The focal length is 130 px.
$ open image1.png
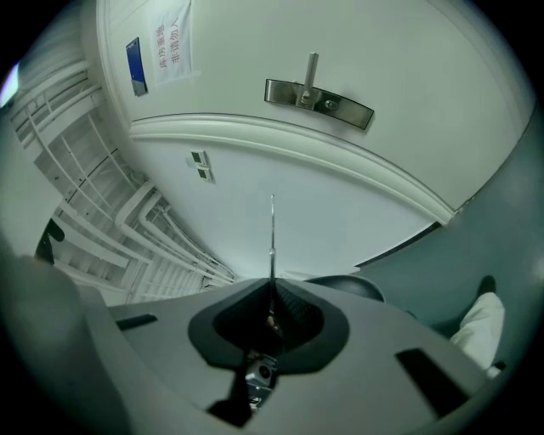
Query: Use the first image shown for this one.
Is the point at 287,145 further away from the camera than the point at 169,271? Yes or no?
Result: No
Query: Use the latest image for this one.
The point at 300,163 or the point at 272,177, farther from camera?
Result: The point at 272,177
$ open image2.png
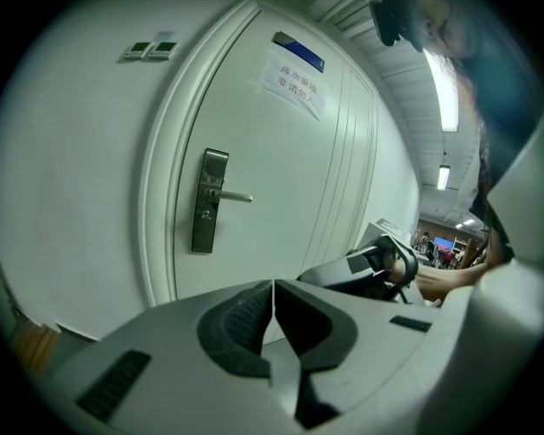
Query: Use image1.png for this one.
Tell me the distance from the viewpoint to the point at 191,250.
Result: About 208.5 cm
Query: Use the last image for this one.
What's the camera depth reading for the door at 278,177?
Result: About 46.1 cm
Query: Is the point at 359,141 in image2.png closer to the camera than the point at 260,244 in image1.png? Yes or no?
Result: Yes
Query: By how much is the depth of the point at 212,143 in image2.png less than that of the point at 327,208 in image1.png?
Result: 29.4 cm
